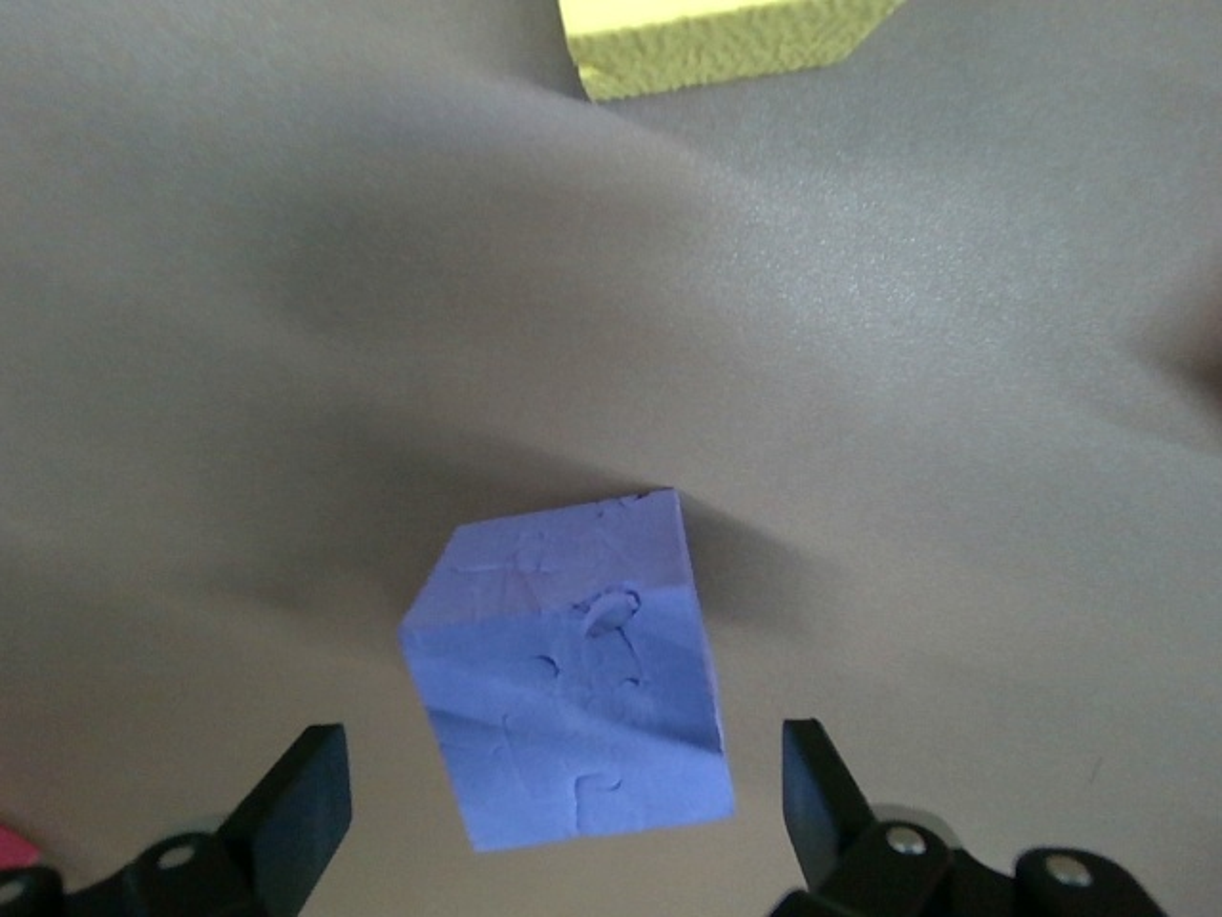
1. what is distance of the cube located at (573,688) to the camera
About 15.3 centimeters
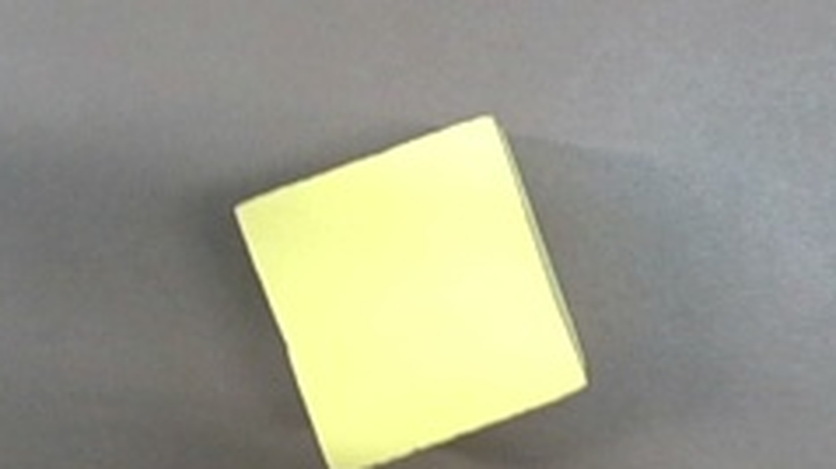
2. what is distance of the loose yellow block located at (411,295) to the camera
About 28.9 centimeters
